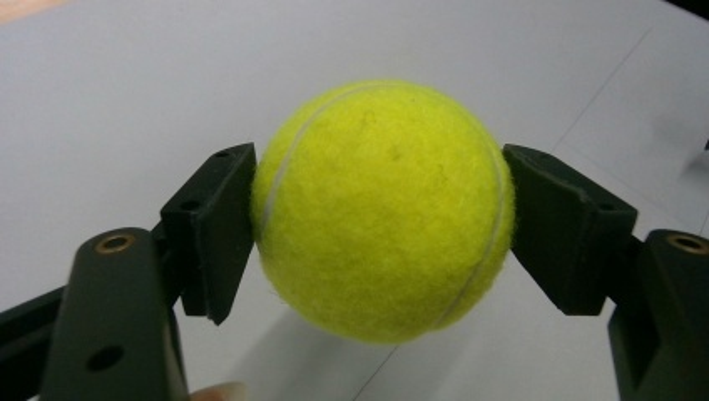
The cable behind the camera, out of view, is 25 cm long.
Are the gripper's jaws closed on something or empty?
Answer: Closed on something
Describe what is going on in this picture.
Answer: A black two-jaw gripper is holding a fuzzy yellow tennis ball. Below it is a pale, mostly plain surface with a few thin lines across it. Part of what looks like a fingertip shows at the bottom edge.
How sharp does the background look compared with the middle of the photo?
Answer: The background looks softer and less detailed than the middle of the photo.
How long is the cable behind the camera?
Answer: 25 cm
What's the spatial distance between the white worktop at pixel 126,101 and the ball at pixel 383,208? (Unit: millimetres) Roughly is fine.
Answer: 208
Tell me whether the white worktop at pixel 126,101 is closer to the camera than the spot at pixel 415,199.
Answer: No.
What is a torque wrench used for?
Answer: It is used to tighten a bolt or nut to a set amount of turning force.
